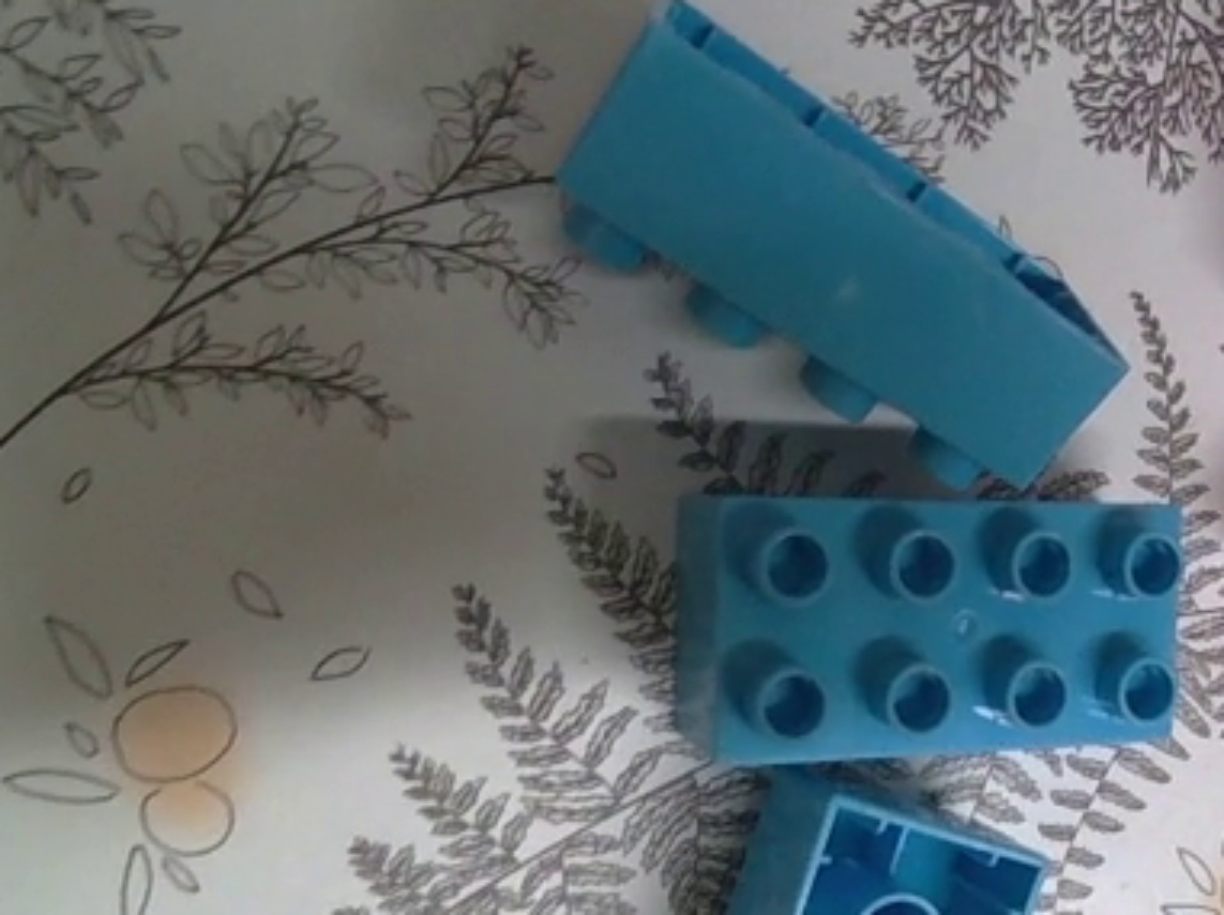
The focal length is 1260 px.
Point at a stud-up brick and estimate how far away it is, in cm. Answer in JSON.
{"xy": [930, 630], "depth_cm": 15.3}
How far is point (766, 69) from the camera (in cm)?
14.9
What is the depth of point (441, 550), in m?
0.152
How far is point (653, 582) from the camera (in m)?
0.161
